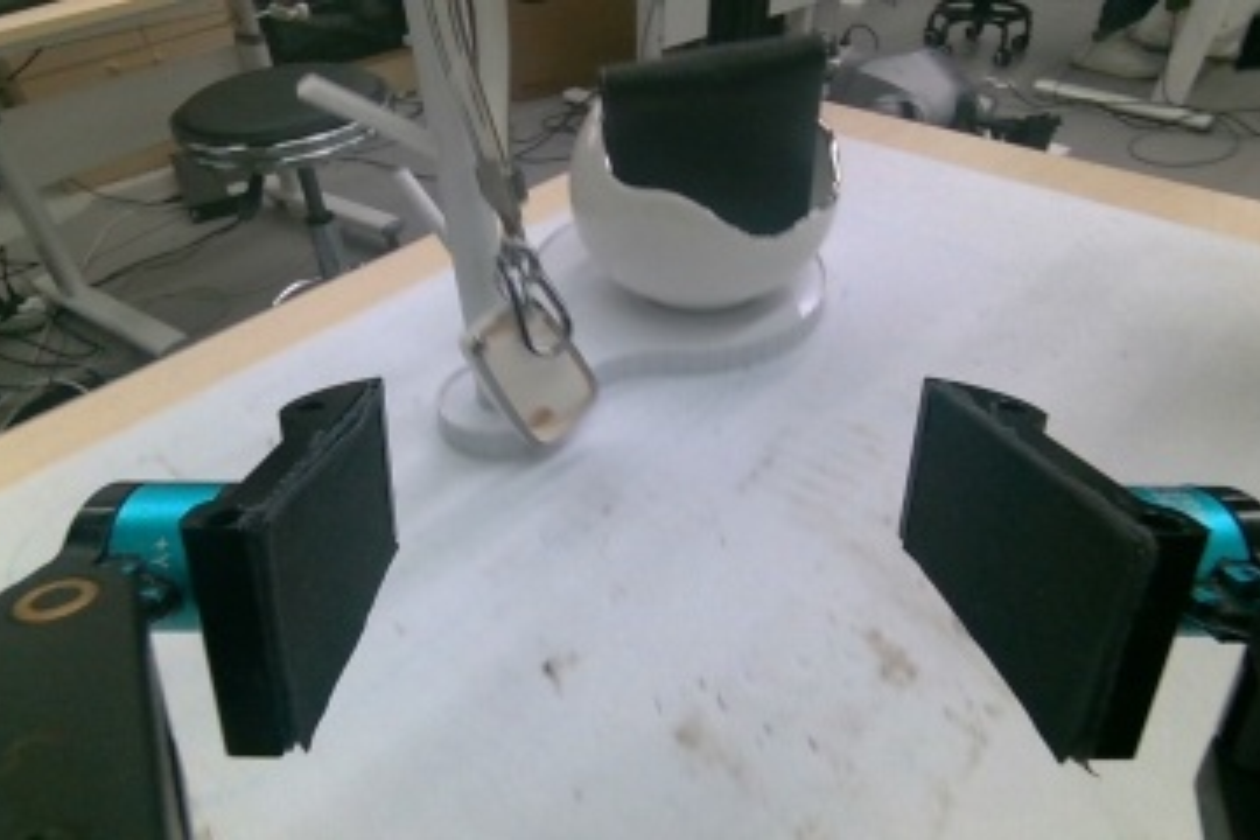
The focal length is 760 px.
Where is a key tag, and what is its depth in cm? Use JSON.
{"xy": [537, 383], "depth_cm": 32.5}
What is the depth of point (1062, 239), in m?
0.469
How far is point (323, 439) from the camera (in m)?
0.086
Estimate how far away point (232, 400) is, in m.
0.381
